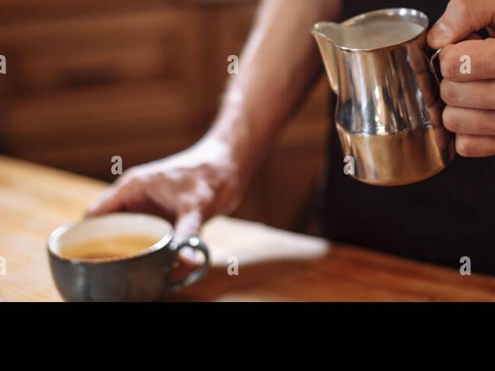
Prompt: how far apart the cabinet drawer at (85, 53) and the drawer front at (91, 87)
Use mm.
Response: 46 mm

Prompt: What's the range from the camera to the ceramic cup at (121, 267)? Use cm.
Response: 112.5 cm

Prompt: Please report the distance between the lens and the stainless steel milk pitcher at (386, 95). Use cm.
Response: 107.1 cm

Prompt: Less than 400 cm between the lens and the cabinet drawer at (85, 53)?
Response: yes

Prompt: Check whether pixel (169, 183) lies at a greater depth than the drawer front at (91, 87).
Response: no

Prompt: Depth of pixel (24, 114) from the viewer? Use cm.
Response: 209.6 cm

